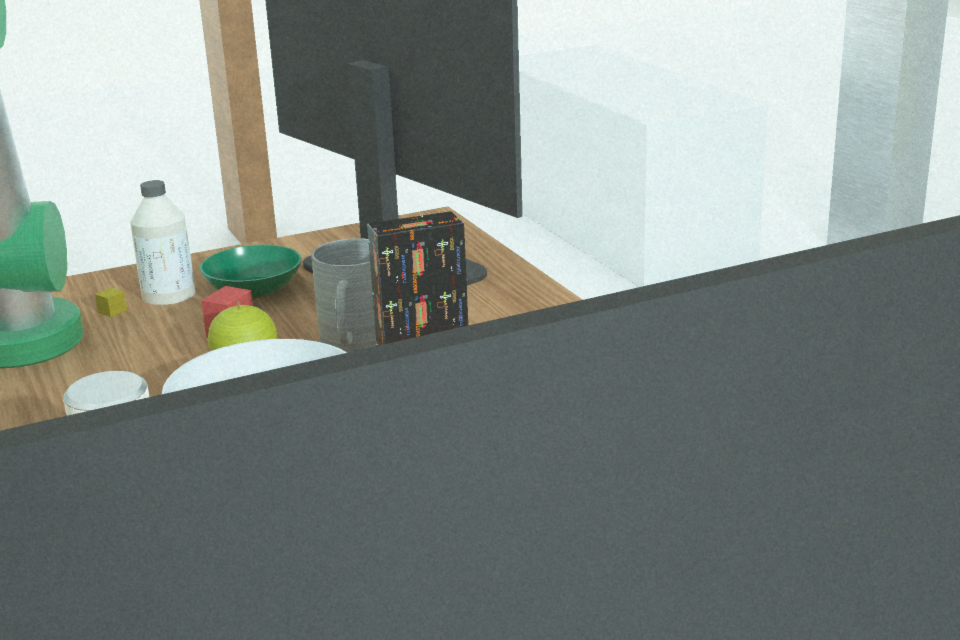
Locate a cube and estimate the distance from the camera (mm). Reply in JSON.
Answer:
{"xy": [111, 302], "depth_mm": 1547}

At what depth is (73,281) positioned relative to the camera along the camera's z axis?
166.6 centimetres

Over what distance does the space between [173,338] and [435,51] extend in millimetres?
462

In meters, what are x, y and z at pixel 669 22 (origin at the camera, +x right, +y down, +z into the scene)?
(0.971, -1.524, 6.351)

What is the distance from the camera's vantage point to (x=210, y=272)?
1612 millimetres

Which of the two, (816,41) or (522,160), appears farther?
(816,41)

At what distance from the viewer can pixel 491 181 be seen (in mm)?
1429

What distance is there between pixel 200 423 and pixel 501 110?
824 millimetres

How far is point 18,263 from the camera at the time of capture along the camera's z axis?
1.390 m

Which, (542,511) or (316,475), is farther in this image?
(542,511)

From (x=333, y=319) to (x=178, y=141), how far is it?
340.8 cm

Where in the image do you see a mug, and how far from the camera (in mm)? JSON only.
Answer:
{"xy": [344, 294], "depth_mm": 1360}

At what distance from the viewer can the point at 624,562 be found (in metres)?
0.783

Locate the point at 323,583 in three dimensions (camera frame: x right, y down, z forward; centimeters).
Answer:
(-8.7, 14.7, 68.9)

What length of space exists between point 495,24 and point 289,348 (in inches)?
16.35

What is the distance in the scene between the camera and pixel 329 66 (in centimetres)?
162.9

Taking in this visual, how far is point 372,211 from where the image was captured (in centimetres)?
159.9

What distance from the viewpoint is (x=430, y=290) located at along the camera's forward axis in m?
1.243

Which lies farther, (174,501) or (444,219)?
(444,219)
